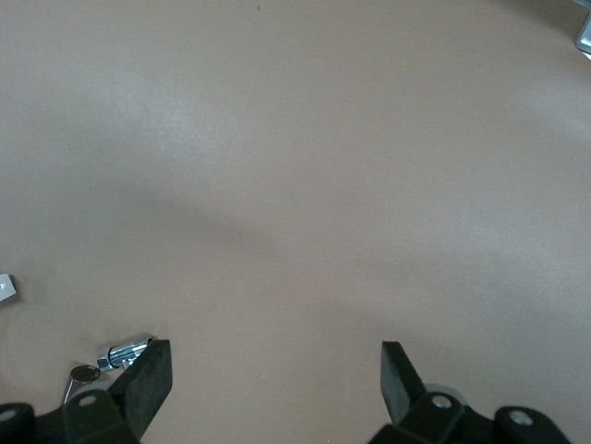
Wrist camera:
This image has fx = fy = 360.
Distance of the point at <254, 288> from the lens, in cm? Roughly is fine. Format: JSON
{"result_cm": 38}
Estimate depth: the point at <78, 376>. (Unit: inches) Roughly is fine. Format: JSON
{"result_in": 15}
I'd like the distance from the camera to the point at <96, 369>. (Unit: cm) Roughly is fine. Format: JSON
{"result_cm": 40}
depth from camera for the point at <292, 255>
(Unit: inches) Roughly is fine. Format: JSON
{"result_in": 15}
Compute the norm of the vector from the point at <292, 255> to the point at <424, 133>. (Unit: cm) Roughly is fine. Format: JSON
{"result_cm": 18}
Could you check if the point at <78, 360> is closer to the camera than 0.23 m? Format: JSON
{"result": false}
